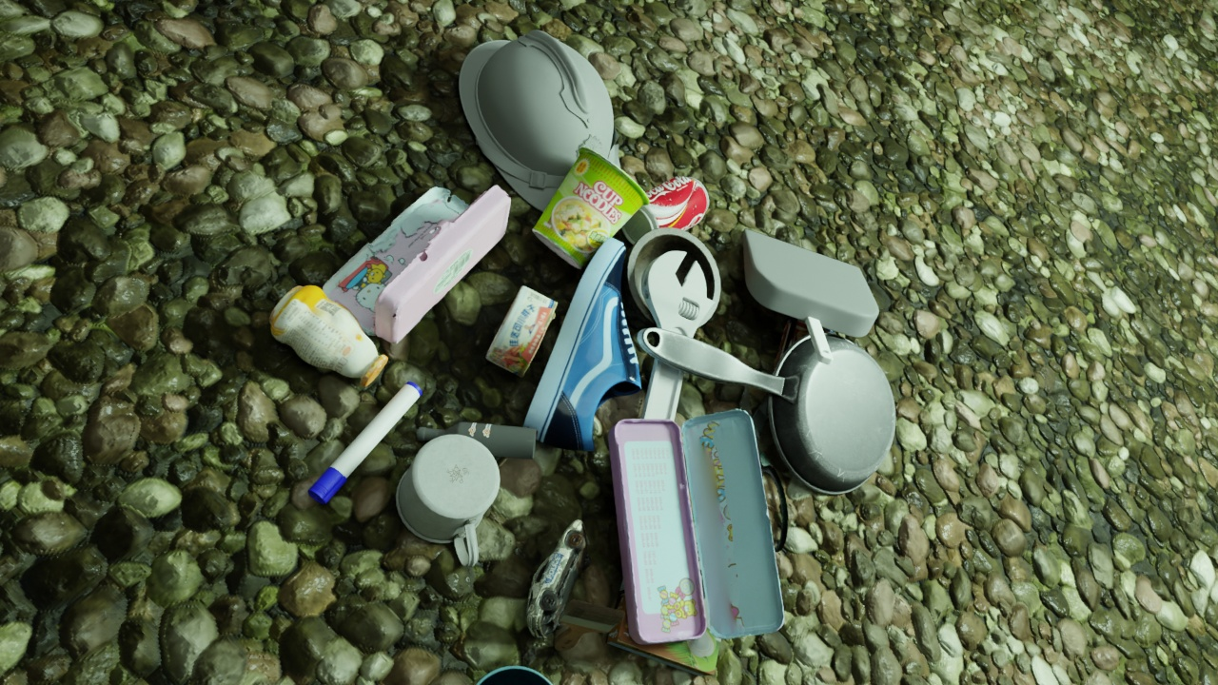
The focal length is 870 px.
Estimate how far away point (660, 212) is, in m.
1.022
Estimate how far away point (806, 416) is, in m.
0.942
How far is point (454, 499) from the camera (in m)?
0.756
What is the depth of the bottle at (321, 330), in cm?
82.2
